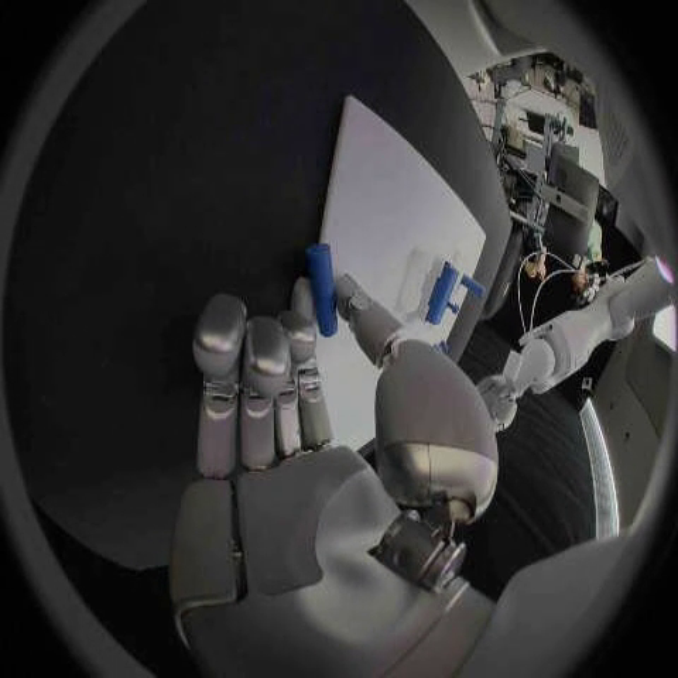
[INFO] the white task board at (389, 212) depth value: 0.135 meters.
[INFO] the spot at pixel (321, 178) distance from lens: 0.098 meters.
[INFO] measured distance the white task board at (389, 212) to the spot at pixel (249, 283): 0.113 meters.
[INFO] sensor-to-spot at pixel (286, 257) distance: 0.111 meters.
